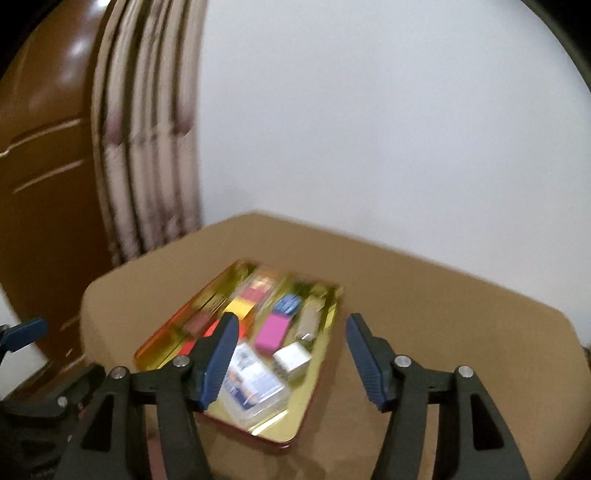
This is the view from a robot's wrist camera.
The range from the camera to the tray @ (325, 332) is 30.2 centimeters.
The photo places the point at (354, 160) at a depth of 53.2 centimeters.
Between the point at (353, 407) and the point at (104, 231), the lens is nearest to the point at (353, 407).
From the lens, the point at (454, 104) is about 33.5 centimeters away.
